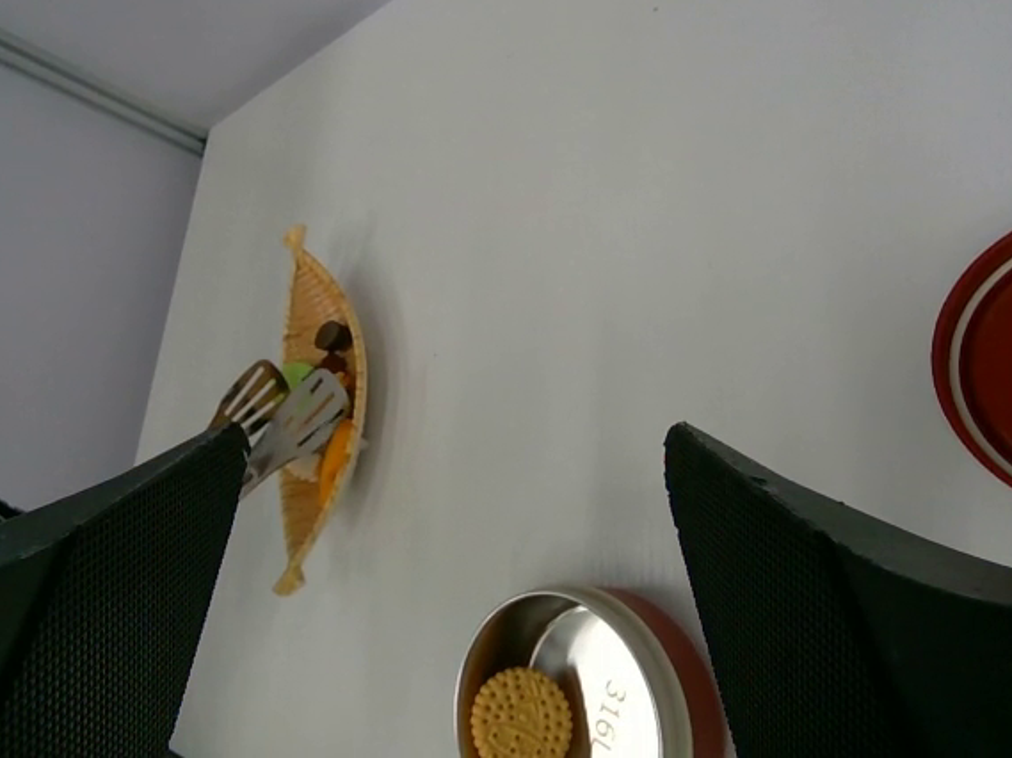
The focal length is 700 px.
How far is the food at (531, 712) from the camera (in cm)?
33.6
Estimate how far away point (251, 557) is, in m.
0.59
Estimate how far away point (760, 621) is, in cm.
10.2
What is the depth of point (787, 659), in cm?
9.4
